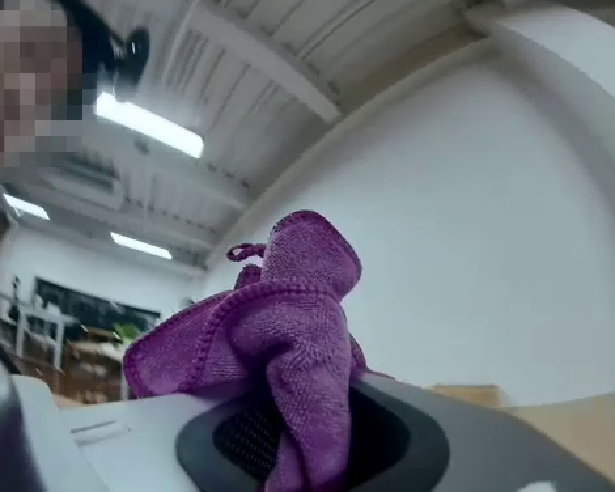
Where along the depth axis is the point at x=208, y=110, counting from the camera (meters)? ~1.65 m
Is the distance from the camera to the point at x=215, y=207 greater than the distance to the point at x=356, y=194? True or false? true
what depth is the point at x=138, y=316 at
Answer in meters. ~3.02 m
Compute the depth of the point at x=203, y=232 in camera coordinates. Answer in meters. ~3.55 m
Is the gap between the camera and the point at x=394, y=285 smaller than 1 m? True or false? true
In this picture, how far from the camera is the point at x=295, y=97 (meters)? ~1.57 m
